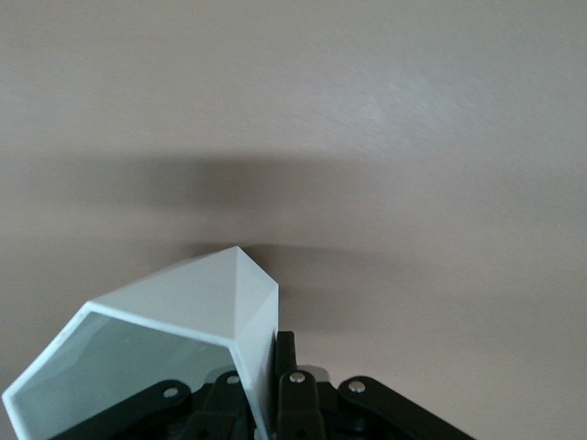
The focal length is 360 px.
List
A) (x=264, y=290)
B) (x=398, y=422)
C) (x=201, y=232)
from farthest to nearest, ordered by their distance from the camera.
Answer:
1. (x=201, y=232)
2. (x=264, y=290)
3. (x=398, y=422)

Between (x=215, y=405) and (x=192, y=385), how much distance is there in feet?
0.27

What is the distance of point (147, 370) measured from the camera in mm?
162

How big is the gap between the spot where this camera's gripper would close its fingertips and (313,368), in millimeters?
66

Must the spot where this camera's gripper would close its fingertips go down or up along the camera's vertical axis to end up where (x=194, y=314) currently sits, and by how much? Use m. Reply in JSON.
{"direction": "up", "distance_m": 0.027}

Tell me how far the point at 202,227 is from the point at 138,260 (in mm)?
45

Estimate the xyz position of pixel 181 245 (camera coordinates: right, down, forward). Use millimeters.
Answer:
(-67, 14, 208)

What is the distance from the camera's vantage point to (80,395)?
0.441 ft

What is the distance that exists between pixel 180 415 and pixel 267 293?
0.07 m

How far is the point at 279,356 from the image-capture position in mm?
137

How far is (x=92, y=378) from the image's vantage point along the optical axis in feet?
0.46

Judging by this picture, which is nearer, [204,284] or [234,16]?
[204,284]

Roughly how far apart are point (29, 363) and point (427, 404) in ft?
0.85

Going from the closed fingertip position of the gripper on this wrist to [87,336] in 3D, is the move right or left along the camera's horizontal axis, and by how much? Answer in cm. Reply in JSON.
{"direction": "left", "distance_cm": 6.8}

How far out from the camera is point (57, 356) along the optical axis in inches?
4.94

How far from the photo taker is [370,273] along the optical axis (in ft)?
0.68

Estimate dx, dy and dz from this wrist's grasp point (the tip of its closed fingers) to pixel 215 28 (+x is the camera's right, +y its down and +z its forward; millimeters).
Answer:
(-30, -159, 18)

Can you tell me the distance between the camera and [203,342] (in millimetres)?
190

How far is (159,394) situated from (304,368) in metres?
0.13

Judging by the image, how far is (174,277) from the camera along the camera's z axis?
6.03 inches

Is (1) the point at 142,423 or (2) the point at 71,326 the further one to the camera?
(2) the point at 71,326

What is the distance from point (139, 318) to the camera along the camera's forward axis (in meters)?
0.12

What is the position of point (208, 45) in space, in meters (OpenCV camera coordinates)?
(-0.045, -0.092, 0.184)

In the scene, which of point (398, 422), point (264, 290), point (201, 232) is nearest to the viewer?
point (398, 422)

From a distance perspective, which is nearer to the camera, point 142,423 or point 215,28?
point 142,423

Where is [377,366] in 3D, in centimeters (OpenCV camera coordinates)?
(5.0, 9.0, 21.9)

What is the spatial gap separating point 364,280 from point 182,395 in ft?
0.41
